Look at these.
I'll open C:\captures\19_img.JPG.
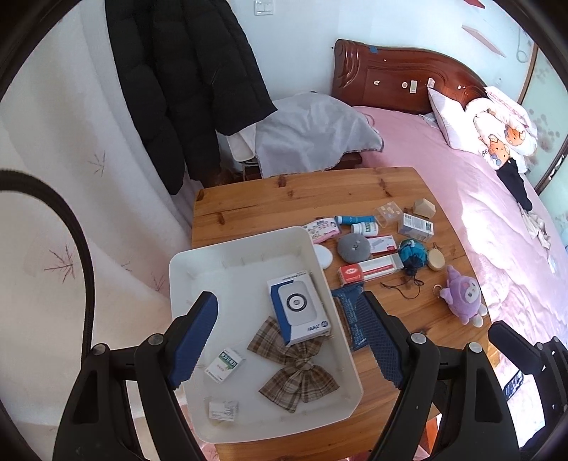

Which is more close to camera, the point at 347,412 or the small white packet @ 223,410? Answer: The point at 347,412
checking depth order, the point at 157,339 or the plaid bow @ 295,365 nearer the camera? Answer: The point at 157,339
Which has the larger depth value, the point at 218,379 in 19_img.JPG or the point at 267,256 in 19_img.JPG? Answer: The point at 267,256 in 19_img.JPG
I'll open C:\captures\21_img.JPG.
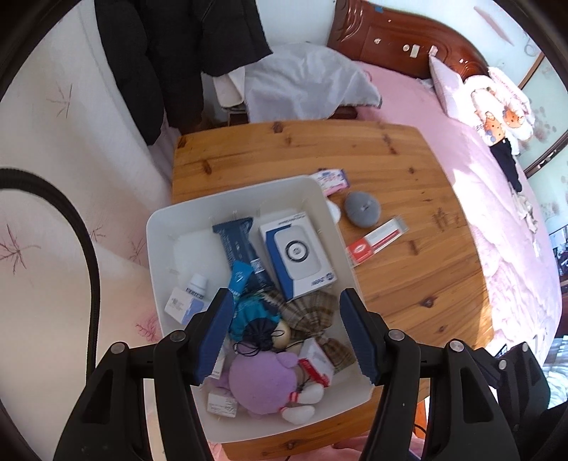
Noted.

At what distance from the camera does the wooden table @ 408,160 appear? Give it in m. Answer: 0.402 metres
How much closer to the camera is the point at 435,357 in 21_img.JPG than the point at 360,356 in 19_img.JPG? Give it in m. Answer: 0.268 metres
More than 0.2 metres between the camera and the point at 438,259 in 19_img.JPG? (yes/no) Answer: Yes
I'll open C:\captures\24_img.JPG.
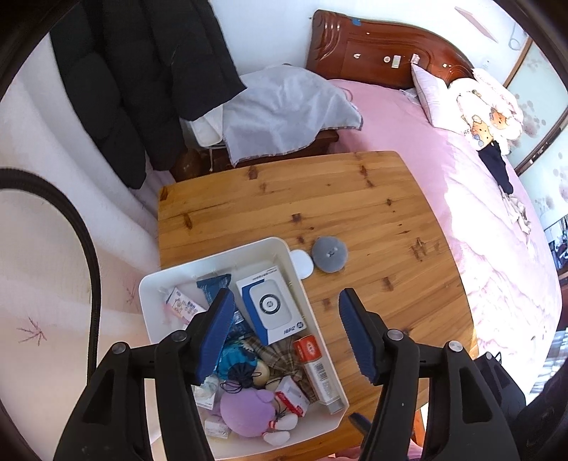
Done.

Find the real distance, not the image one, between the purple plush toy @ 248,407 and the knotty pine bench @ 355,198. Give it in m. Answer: 0.480 metres
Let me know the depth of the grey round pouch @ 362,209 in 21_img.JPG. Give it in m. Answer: 0.348 metres
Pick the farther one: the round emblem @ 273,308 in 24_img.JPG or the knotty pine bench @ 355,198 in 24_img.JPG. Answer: The knotty pine bench
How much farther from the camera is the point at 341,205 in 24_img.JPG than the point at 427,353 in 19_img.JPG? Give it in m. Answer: 0.405 metres
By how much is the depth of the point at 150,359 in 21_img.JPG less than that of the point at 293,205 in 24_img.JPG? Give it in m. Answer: 0.393 metres
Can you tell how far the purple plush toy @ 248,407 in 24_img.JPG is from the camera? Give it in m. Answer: 0.271 metres
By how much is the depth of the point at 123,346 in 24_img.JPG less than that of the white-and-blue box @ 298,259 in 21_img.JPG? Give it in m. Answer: 0.243 metres
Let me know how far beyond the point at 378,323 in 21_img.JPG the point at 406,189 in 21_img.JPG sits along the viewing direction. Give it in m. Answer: 0.294 metres
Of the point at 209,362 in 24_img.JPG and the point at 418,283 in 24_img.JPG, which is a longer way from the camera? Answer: The point at 418,283 in 24_img.JPG
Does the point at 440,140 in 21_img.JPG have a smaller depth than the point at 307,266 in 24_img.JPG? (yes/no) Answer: No
